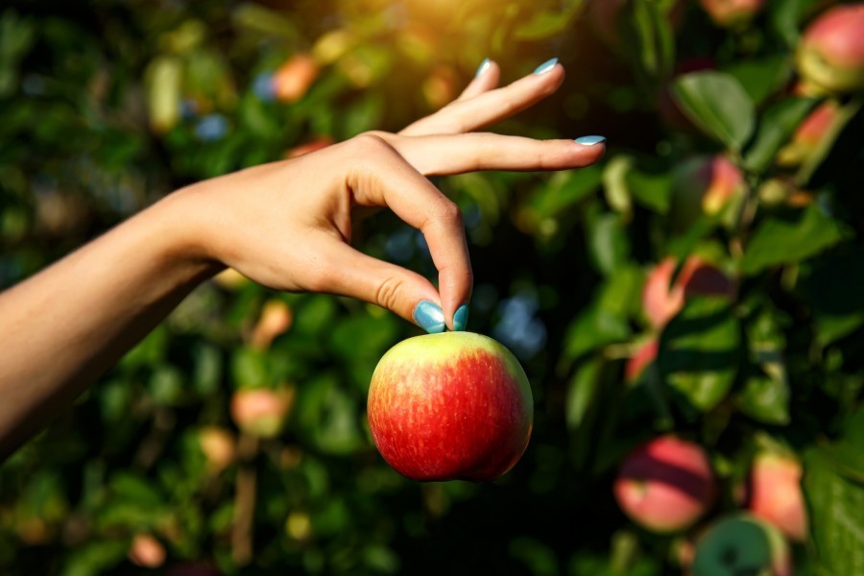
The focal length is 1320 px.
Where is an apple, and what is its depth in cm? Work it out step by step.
Pixel: (449, 407)
Opposite edges: (369, 397), (532, 419)
Span in pixels = √((532 − 369)² + (419 − 397)²) = 164 px
Actual span ≈ 7.2 cm
Depth = focal length × actual span ÷ span in pixels = 1320 × 7.2 ÷ 164 = 58.0 cm
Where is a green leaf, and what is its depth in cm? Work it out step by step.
Pixel: (701, 352)
Opposite edges: (692, 407), (708, 298)
Span in pixels = √((708 − 692)² + (407 − 298)²) = 110 px
Actual span ≈ 6.3 cm
Depth = focal length × actual span ÷ span in pixels = 1320 × 6.3 ÷ 110 = 75.6 cm
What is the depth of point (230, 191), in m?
0.623
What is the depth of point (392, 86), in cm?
102.0
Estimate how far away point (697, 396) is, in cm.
74.9
